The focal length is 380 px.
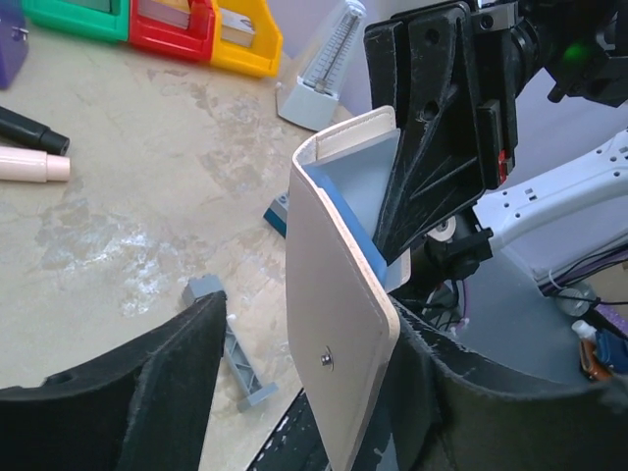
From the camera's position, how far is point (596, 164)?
1.446 feet

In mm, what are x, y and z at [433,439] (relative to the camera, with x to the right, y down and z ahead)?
(22, 38, 73)

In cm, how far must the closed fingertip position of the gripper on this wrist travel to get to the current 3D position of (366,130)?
9.0

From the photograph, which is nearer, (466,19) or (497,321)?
(466,19)

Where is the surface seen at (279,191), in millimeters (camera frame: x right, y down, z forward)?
(-60, -69, 562)

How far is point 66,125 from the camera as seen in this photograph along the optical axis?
446 millimetres

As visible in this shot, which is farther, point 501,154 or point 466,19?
point 501,154

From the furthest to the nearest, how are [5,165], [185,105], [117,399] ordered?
[185,105], [5,165], [117,399]

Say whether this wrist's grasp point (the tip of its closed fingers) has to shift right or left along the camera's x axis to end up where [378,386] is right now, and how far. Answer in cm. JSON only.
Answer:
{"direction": "right", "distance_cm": 2.6}

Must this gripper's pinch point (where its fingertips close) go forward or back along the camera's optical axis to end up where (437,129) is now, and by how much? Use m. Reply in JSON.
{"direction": "forward", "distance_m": 0.048}

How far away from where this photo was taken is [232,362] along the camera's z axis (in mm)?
373

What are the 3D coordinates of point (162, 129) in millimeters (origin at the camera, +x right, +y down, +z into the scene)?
(-214, -149, 516)

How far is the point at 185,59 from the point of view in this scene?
2.032ft

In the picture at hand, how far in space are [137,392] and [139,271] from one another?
0.359 meters

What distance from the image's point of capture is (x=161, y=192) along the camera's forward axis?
460mm

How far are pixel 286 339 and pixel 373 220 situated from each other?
277mm

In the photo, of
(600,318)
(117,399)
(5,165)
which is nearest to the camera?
(117,399)

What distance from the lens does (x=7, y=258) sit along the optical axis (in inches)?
13.44

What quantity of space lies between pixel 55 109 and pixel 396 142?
0.449 m

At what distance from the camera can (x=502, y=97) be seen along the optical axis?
194 mm

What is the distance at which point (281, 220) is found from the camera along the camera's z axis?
506mm

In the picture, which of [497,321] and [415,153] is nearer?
[415,153]

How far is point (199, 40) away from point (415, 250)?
18.19 inches

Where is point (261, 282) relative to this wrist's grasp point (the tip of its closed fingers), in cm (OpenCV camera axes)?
(-6.3, 2.8, 31.4)

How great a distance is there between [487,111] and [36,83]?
20.32 inches

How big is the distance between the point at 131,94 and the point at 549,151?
68.8cm

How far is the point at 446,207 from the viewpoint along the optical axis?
0.217 metres
